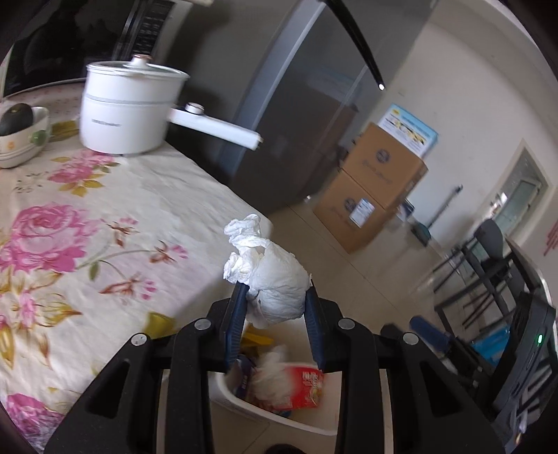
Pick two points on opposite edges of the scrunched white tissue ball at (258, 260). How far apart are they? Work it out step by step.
Real size ≈ 6.4 cm
Edge pixels: (235, 219), (290, 319)
Size in the image = √((290 - 235)² + (319 - 219)²) = 114 px
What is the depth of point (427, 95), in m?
1.671
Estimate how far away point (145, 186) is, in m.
0.312
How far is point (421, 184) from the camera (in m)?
2.041
